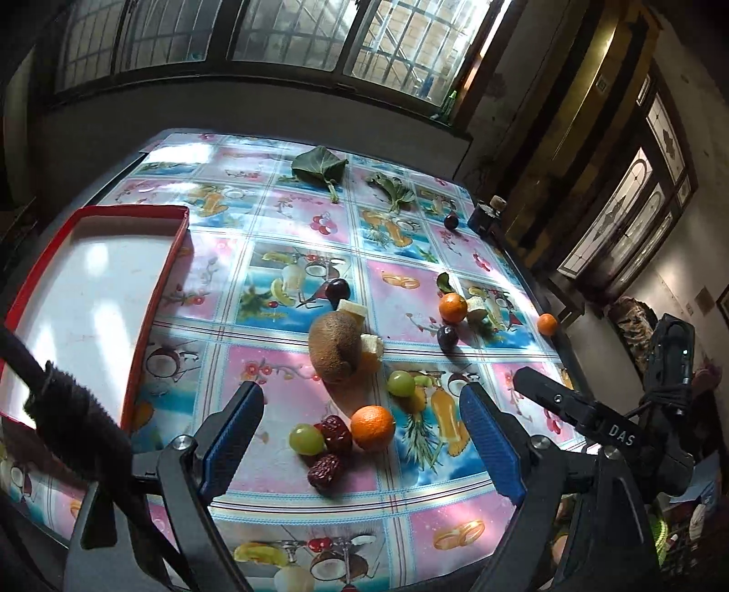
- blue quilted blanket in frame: nope
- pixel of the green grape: [306, 438]
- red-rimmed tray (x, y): [156, 291]
